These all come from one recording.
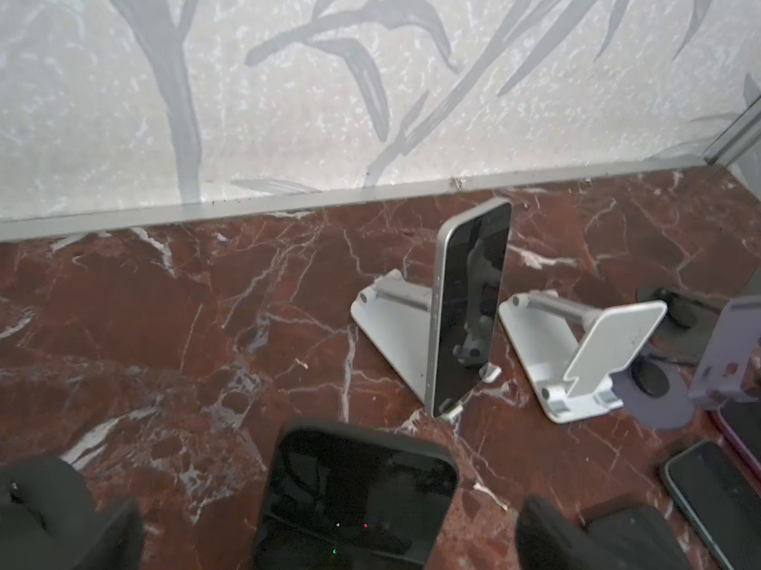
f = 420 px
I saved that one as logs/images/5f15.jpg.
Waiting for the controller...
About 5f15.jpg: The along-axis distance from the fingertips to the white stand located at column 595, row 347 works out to 200mm.
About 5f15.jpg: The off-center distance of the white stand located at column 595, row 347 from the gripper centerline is 204mm right.
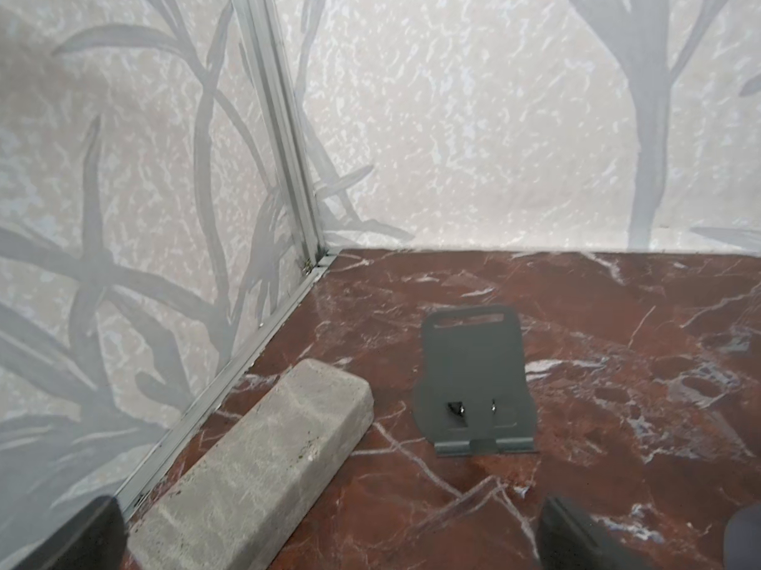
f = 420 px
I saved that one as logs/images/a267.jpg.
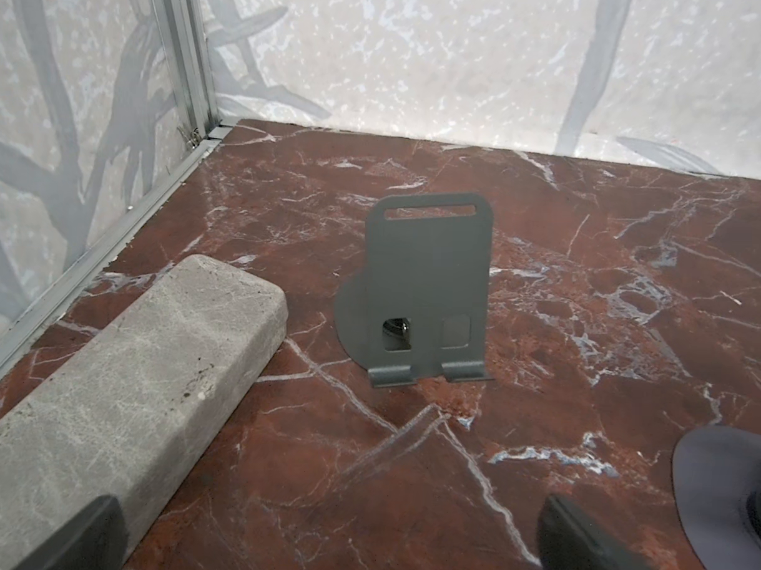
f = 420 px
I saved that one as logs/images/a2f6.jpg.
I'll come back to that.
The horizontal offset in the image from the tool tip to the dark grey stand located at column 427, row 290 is 48mm right.
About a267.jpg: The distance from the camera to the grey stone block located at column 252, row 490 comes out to 242mm.
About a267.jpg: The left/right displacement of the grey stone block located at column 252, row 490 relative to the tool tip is 43mm left.
